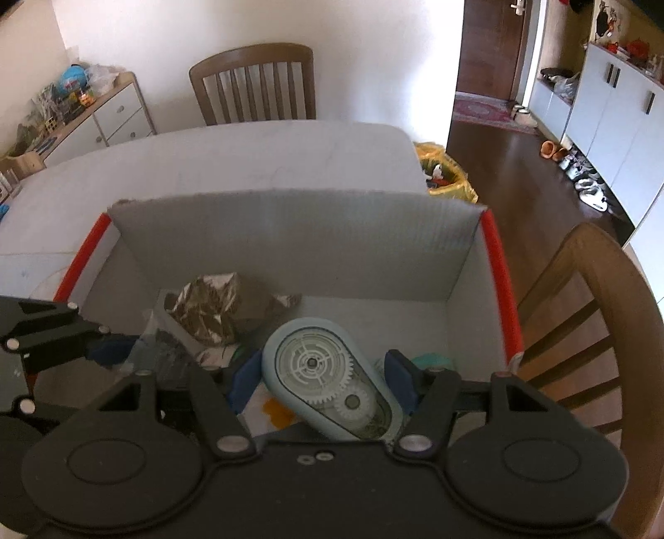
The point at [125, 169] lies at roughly 0.440 meters from the camera.
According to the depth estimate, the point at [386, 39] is 0.808 meters from the camera.
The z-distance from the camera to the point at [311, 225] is 0.199 meters.
